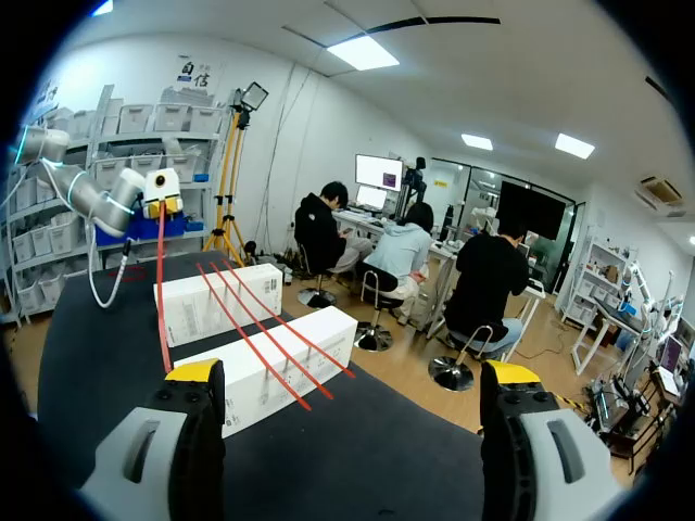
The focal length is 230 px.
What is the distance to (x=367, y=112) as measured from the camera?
3.26m

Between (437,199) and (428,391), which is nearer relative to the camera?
(428,391)

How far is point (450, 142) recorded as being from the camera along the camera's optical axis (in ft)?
14.32

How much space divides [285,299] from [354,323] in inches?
72.46

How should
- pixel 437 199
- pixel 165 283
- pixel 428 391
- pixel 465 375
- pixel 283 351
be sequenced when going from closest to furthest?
1. pixel 283 351
2. pixel 165 283
3. pixel 428 391
4. pixel 465 375
5. pixel 437 199

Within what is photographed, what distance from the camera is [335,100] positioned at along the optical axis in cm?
270.6

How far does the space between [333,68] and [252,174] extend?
177.5 cm

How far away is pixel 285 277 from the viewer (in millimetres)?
2268

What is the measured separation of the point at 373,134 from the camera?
3.56 meters

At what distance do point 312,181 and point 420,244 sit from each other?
2.10 meters

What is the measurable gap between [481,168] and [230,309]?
19.610 ft

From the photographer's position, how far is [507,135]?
8.749ft

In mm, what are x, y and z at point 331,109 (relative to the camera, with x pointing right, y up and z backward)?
(-309, 2251, -2738)

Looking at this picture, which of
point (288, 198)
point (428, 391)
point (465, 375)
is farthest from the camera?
point (288, 198)

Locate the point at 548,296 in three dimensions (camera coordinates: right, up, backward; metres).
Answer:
(4.306, -0.696, -3.633)

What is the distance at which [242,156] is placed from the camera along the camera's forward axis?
83.55 inches

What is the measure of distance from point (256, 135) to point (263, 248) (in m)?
1.42

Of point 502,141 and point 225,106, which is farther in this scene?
point 502,141

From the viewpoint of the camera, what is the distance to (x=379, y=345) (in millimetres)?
1657

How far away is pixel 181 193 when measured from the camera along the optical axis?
1.72 meters

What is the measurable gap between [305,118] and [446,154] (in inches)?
160.30

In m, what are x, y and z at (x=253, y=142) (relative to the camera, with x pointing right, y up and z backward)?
(-1.126, 1.385, -2.146)

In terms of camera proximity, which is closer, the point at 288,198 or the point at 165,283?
the point at 165,283
